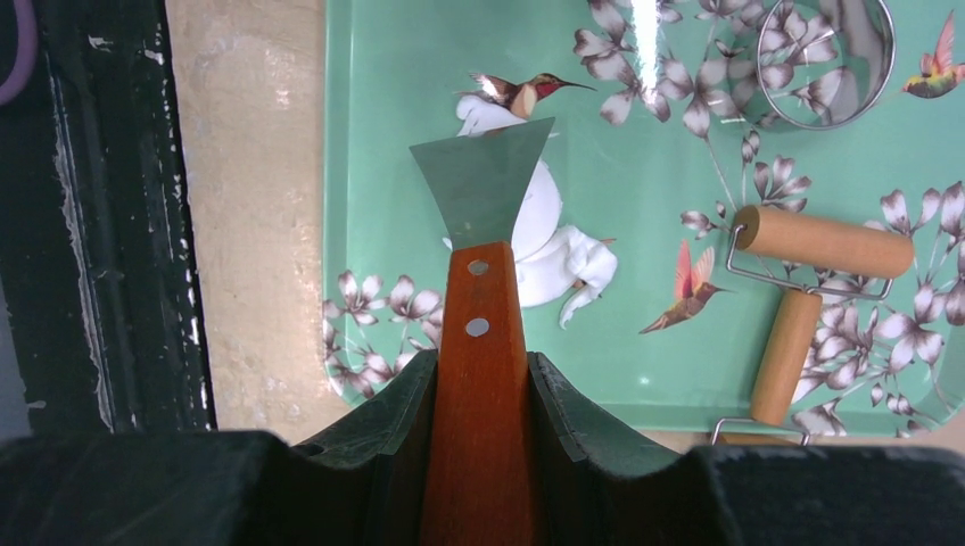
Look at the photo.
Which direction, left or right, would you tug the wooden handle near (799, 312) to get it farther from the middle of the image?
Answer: Right.
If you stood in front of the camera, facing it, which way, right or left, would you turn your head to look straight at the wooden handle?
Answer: Left.
